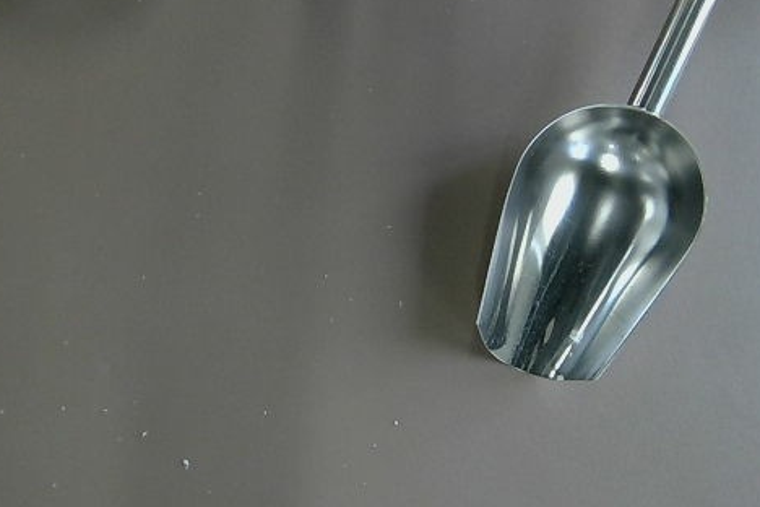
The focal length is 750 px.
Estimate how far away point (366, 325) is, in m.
0.407
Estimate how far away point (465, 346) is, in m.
0.407
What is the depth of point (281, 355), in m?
0.405
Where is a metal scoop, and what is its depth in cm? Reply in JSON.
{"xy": [604, 205], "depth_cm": 39.6}
